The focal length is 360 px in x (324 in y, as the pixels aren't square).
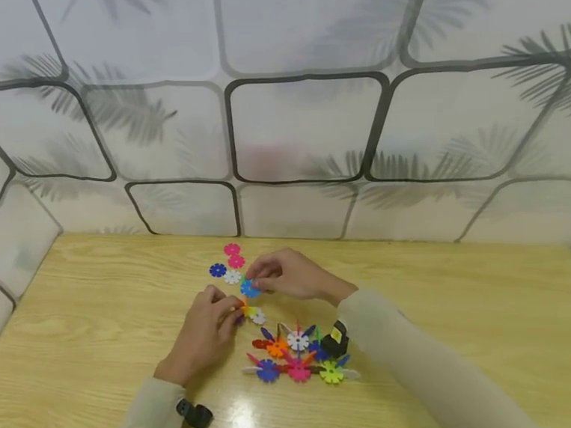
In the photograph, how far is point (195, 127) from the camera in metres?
0.48

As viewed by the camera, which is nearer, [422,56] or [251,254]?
[422,56]

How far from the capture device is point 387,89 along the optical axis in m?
0.46

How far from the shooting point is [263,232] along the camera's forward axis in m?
0.69

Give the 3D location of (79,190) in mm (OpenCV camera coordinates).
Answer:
(-369, -47, 593)

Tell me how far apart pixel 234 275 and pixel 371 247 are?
269 millimetres

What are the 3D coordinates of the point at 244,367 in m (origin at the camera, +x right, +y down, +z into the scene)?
(-0.062, 0.257, 0.547)

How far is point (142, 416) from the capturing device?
1.364 ft

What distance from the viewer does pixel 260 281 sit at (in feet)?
1.88

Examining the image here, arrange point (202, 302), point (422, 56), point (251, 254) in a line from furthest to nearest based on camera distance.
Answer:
point (251, 254) > point (202, 302) > point (422, 56)

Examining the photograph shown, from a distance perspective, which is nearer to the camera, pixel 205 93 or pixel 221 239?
pixel 205 93

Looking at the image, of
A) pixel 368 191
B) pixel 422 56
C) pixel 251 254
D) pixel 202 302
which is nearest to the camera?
pixel 422 56

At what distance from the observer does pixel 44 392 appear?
0.49m

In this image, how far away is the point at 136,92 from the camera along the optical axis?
429 mm

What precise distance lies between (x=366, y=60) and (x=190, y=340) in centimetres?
44.5

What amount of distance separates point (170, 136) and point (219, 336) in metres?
0.33

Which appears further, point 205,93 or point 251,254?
point 251,254

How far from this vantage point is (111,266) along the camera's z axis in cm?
66.1

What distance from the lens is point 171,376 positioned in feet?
1.53

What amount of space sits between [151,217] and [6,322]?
0.32 meters

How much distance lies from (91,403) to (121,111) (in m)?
0.47

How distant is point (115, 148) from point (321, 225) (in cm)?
38.5

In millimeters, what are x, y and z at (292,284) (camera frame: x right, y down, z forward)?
(9, 113, 535)
